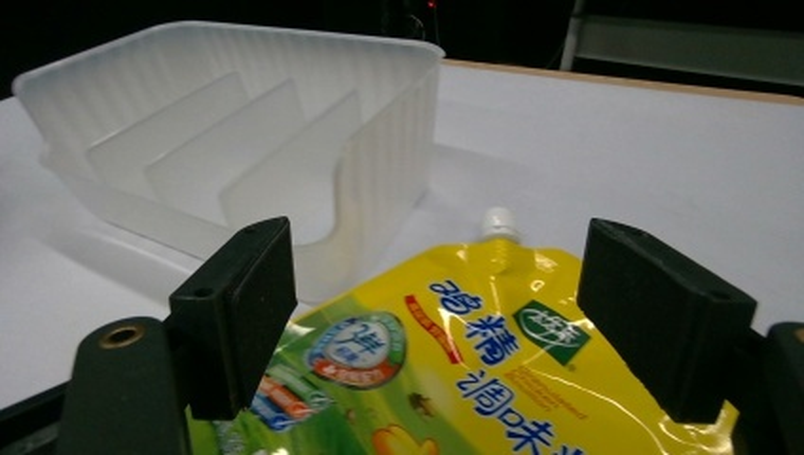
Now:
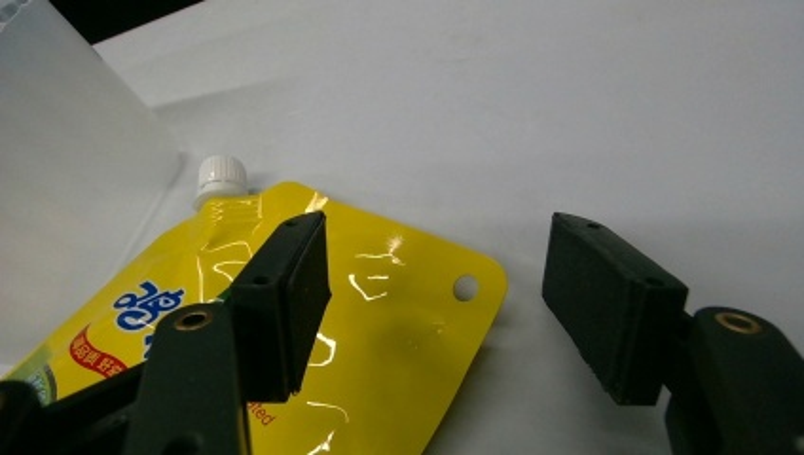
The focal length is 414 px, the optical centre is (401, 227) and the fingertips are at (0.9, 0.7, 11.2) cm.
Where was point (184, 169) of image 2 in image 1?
[426, 198]
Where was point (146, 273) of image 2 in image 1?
[445, 273]
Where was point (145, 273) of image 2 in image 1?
[443, 272]
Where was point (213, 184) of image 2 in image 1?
[506, 229]
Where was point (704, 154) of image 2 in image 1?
out of view
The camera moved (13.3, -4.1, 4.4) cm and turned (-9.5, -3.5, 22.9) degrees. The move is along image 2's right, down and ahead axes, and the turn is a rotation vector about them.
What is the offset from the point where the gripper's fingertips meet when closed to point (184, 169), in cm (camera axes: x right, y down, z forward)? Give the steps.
In image 1: (426, 198)
Lens distortion: small
Corrected for the turn = (426, 198) rotated by (9.5, 3.5, -22.9) degrees = (424, 116)
Shift in x = 424 - 184 = 240 px
Pixels from centre = 424 - 401 = 23 px
Depth = (focal length · move right - pixels from centre · move ahead) / shift = (414 · 13.3 - 23 · 4.4) / 240 = (5506.2 - 101.2) / 240 = 5405 / 240 = 22.5 cm
Right of the camera = (x - centre x) · depth / focal length = (184 - 401) · 22.5 / 414 = -11.8 cm
Down from the camera = (y - centre y) · depth / focal length = (169 - 227) · 22.5 / 414 = -3.2 cm
Offset = (right, down, depth) - fingertips = (-11.8, -3.2, 22.5) - (0.9, 0.7, 11.2) = (-12.7, -3.9, 11.3) cm
Would the fingertips close on that exact spot? no
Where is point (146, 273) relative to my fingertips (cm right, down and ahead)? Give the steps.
In image 1: (445, 273)
Lens distortion: small
Corrected for the turn = (445, 273) rotated by (9.5, 3.5, -22.9) degrees = (471, 180)
Shift in x = 471 - 146 = 325 px
Pixels from centre = 471 - 401 = 70 px
Depth = (focal length · move right - pixels from centre · move ahead) / shift = (414 · 13.3 - 70 · 4.4) / 325 = (5506.2 - 308) / 325 = 5198.2 / 325 = 16.0 cm
Right of the camera = (x - centre x) · depth / focal length = (146 - 401) · 16.0 / 414 = -9.9 cm
Down from the camera = (y - centre y) · depth / focal length = (273 - 227) · 16.0 / 414 = 1.8 cm
Offset = (right, down, depth) - fingertips = (-9.9, 1.8, 16.0) - (0.9, 0.7, 11.2) = (-10.8, 1.1, 4.8) cm
Would the fingertips close on that exact spot? no
